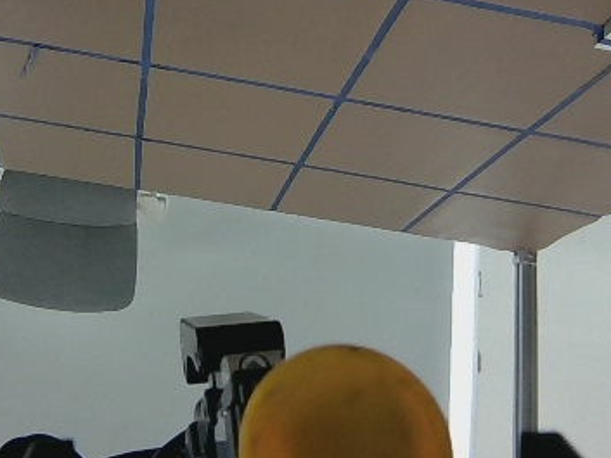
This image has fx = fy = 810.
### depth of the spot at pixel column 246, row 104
40.0 inches

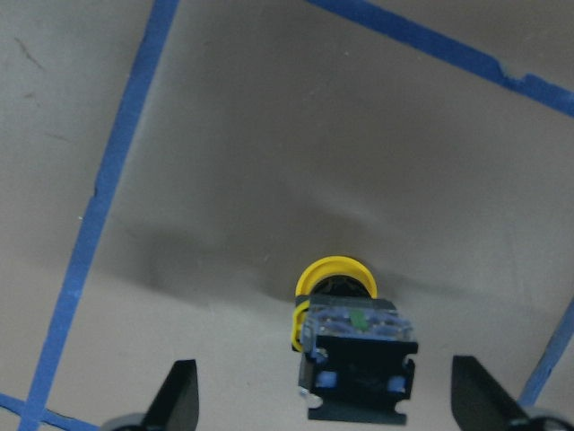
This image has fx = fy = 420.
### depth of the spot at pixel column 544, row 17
7.3 inches

